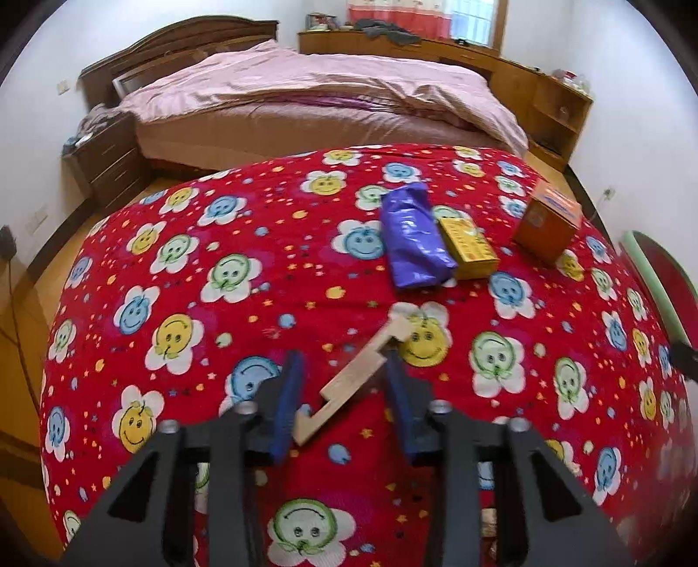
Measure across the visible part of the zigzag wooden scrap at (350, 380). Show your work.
True span ≈ 1.1 cm
Endpoints: (340, 370), (359, 389)
Span in the image = √((359 − 340)² + (389 − 370)²) = 27 px
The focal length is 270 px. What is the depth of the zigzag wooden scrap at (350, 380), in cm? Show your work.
Depth = focal length × true span / span in the image = 270 × 1.1 / 27 = 11.0 cm
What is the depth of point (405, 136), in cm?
67.3
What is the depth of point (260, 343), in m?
0.129
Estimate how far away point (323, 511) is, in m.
0.081
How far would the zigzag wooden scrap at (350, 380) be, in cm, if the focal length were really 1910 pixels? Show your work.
Depth = focal length × true span / span in the image = 1910 × 1.1 / 27 = 77.8 cm
